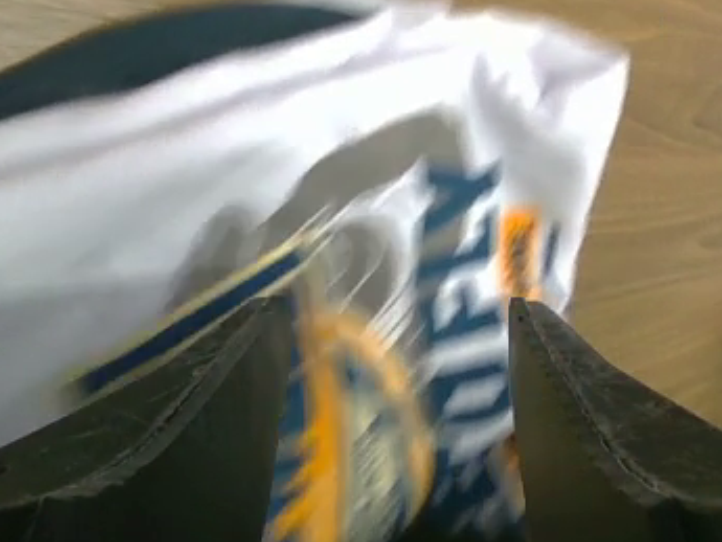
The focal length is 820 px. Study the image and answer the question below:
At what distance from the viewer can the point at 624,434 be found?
83mm

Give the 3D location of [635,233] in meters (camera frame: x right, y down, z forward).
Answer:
(0.115, -0.016, 0.335)

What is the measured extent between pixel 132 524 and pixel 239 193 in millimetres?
110

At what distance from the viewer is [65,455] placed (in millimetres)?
83

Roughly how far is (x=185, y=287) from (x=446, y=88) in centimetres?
9.3

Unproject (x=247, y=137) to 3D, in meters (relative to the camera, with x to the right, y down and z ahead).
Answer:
(-0.024, -0.029, 0.181)

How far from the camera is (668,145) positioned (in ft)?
1.128

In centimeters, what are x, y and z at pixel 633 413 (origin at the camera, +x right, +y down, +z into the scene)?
(3.0, 1.6, 8.9)

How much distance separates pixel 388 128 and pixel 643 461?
0.476ft

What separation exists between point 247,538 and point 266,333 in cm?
3.0

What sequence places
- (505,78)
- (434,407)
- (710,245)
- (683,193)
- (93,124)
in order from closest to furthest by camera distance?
(93,124)
(434,407)
(505,78)
(683,193)
(710,245)

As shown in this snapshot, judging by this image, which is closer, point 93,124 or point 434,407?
point 93,124

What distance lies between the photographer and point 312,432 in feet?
0.621

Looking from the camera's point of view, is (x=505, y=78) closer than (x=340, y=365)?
No

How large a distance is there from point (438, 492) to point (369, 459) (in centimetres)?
2.8

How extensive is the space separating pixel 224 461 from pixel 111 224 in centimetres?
7.1

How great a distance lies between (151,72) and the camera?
0.544 ft

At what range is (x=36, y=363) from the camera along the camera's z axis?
16.0cm

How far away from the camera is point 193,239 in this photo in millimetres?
173

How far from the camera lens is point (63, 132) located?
0.155 meters

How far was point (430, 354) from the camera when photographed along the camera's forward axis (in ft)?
0.687

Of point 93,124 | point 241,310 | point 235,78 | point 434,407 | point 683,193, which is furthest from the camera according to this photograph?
point 683,193

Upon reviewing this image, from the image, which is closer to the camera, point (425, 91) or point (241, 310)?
point (241, 310)
